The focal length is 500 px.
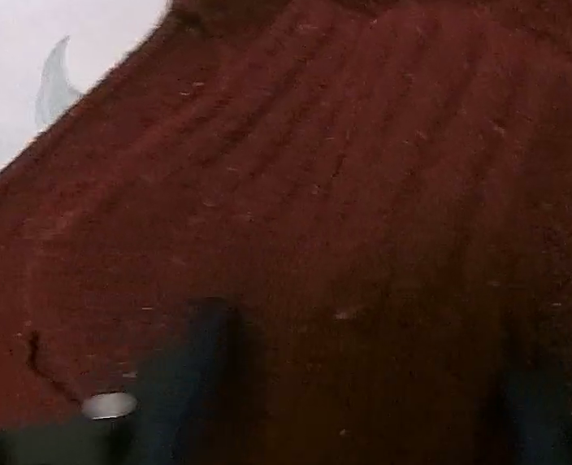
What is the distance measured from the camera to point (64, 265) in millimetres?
133

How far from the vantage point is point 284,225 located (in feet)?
0.354

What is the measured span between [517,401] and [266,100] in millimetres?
89

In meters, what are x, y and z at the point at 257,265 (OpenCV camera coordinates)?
(-0.006, 0.007, 0.108)

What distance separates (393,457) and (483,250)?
4.5 cm

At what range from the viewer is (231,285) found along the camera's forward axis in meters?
0.110

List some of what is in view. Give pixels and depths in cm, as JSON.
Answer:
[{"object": "dark red knit sweater", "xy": [506, 158], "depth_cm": 9.3}]

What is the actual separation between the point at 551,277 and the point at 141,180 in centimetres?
10.3

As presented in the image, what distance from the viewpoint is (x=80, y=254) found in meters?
0.132

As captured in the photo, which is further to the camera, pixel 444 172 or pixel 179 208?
pixel 179 208

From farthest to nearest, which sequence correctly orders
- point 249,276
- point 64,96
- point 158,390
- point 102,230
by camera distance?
point 64,96 > point 102,230 > point 249,276 > point 158,390

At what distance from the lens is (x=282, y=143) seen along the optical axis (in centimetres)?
11.4

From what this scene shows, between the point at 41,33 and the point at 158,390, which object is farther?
the point at 41,33

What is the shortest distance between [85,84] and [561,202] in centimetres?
14.9

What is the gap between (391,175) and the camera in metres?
0.100

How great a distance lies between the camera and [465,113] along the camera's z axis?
0.097 m

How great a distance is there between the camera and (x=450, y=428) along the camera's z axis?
89mm

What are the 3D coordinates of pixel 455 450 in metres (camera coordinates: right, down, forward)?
(0.032, 0.044, 0.088)
